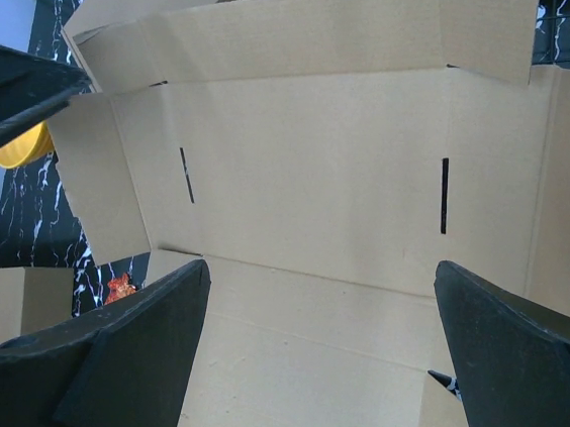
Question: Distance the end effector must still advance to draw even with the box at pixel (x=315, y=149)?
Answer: Something like 6.6 in.

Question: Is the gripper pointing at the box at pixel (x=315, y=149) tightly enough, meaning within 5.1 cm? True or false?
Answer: false

